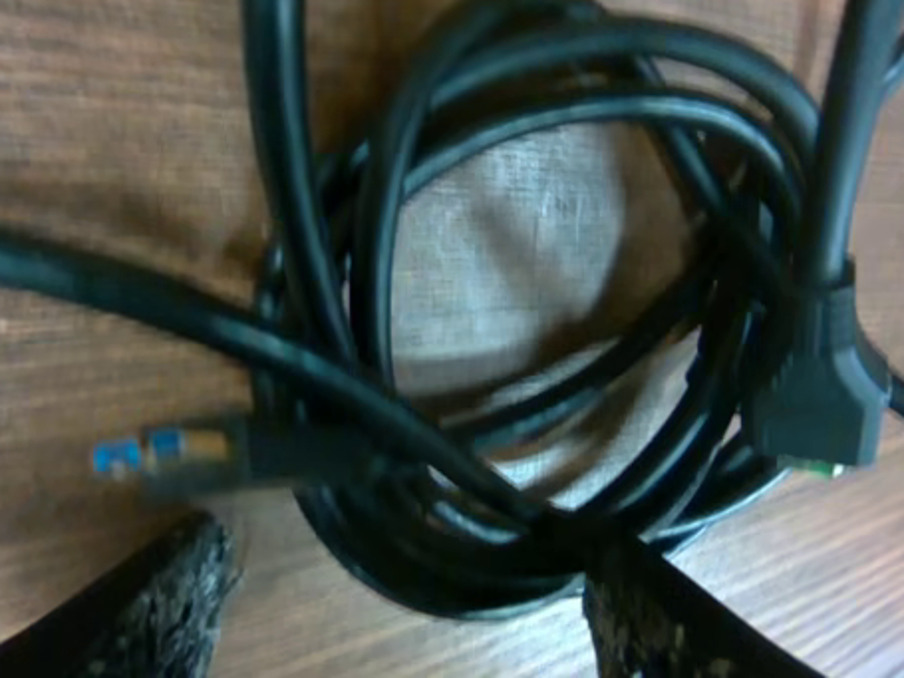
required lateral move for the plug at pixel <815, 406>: right
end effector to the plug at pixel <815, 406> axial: 1.3 cm
